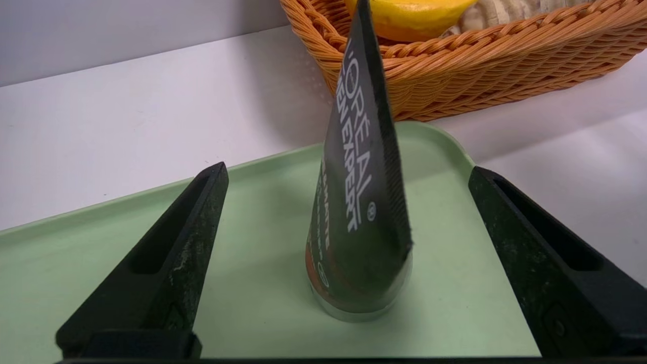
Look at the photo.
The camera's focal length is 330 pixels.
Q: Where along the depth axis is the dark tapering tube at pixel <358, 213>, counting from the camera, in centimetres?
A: About 7.2 cm.
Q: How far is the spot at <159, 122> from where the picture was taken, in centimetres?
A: About 25.2 cm.
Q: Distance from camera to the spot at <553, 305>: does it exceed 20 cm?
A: No.
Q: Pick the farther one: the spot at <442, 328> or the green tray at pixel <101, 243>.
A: The green tray at pixel <101, 243>.
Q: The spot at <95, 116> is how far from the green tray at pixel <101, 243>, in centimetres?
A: About 12.2 cm.
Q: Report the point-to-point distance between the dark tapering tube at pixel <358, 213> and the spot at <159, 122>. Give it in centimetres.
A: About 23.1 cm.
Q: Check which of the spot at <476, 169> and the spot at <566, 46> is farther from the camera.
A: The spot at <566, 46>.
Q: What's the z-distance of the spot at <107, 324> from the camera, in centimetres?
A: About 6.2 cm.
